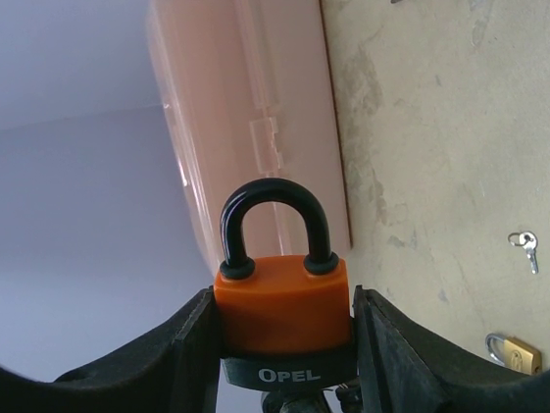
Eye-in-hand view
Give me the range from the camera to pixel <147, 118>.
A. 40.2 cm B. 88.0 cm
B. 88.0 cm
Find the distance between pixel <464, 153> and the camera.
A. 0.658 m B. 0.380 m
B. 0.380 m
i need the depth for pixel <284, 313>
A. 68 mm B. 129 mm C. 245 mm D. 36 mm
B. 129 mm
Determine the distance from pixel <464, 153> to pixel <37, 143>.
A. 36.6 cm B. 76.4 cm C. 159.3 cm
B. 76.4 cm
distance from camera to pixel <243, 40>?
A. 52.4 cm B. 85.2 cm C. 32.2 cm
A. 52.4 cm
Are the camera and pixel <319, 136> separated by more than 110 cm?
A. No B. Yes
A. No
